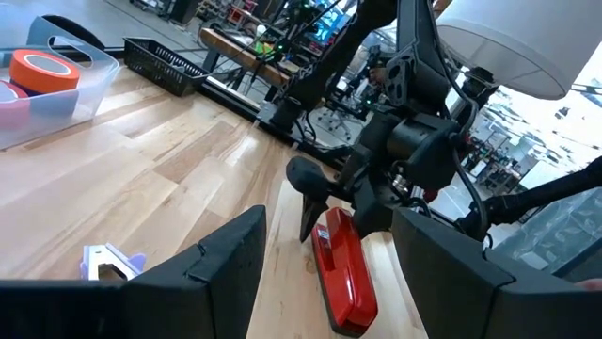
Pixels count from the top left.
**Question:** Could you estimate how far the orange tape roll at (44, 74) is from the camera?
A: 0.339m B: 0.219m
**Answer:** A

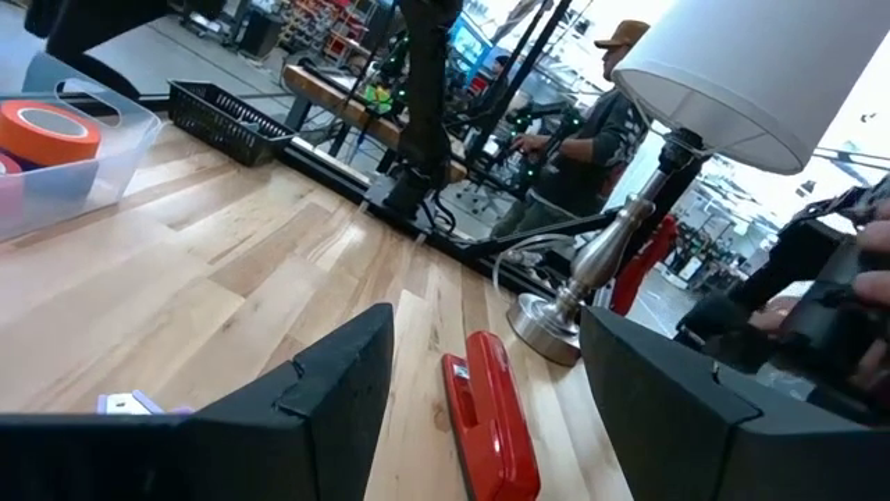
**Question:** Could you estimate how far the orange tape roll at (47, 137) is from the camera?
A: 0.147m B: 0.097m C: 0.339m D: 0.224m
**Answer:** C

